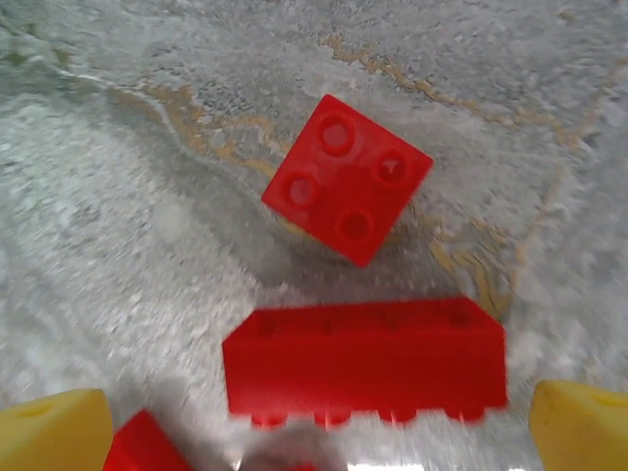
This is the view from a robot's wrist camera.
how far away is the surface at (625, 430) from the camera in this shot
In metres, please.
Roughly 0.067 m from the viewpoint.

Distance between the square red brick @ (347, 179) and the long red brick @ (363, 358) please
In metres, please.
Just about 0.042 m.

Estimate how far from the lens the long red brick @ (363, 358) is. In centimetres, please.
9.5 cm.

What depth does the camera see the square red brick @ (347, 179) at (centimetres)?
Looks like 10.4 cm.

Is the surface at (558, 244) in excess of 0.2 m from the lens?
no

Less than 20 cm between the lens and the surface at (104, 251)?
yes

